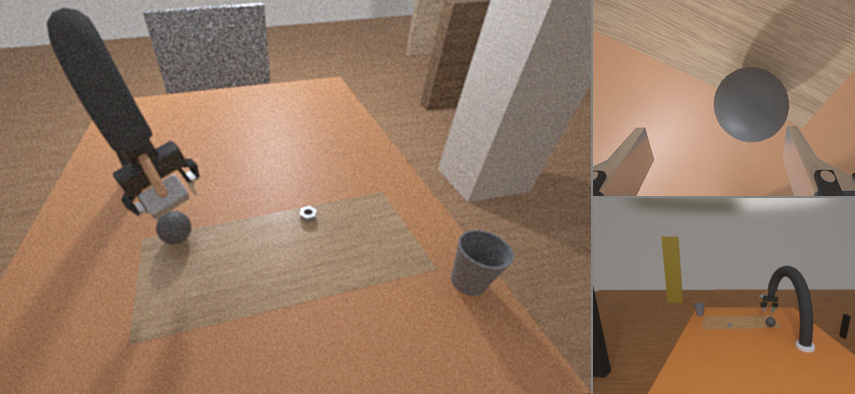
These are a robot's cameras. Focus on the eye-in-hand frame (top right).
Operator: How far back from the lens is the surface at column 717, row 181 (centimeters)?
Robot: around 29.0 cm
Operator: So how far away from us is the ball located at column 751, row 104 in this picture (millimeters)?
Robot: around 130 mm
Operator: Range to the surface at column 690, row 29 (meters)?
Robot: around 0.174 m
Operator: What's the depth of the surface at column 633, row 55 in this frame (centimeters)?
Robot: around 20.4 cm
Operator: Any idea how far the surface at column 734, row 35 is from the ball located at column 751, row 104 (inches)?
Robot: around 2.9 in
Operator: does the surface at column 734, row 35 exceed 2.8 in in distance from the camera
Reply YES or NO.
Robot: YES
